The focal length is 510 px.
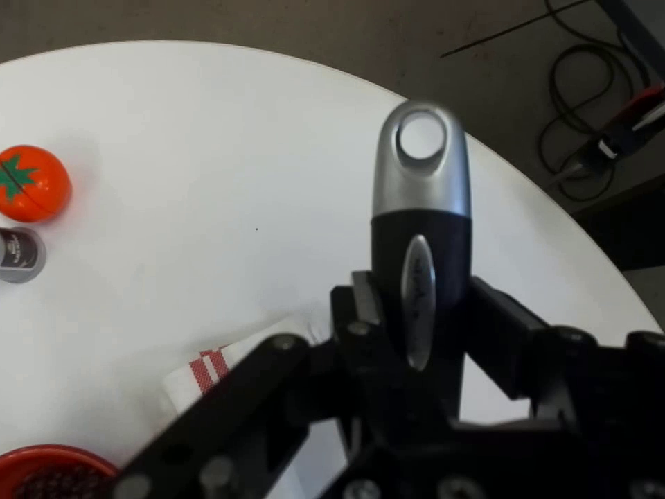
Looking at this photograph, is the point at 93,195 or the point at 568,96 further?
the point at 568,96

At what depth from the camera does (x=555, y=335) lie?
0.402ft

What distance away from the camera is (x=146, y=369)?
0.40 m

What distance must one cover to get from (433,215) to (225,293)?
0.28 metres

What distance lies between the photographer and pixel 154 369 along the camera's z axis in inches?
15.64

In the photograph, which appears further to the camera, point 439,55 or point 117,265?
point 439,55

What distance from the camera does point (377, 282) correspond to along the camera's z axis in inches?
6.23

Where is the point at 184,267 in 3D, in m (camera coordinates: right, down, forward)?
(-0.119, 0.015, 0.406)

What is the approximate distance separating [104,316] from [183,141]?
0.510ft

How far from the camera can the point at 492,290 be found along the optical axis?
15.6cm

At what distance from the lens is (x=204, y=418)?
0.308ft

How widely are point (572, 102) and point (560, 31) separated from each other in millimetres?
189

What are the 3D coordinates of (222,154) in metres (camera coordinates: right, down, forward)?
(-0.091, -0.078, 0.417)

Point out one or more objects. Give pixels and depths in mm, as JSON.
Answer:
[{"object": "black ladle", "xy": [420, 229], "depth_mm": 149}]

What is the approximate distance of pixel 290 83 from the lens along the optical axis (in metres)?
0.42

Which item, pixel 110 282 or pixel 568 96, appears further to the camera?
pixel 568 96

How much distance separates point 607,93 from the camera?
48.93 inches

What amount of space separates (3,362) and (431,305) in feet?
1.29
